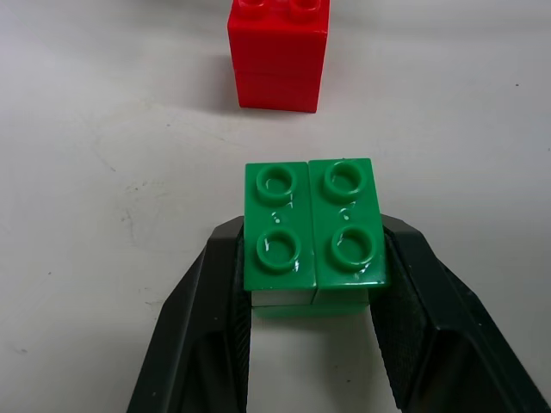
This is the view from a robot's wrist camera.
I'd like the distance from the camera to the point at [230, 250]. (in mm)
73 millimetres.
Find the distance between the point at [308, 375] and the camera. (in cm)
9.0 centimetres.
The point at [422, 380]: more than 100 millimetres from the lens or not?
No.
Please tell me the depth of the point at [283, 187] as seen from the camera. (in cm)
8.4 centimetres.
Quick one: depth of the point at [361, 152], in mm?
125 millimetres.
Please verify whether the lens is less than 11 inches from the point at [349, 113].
Yes.
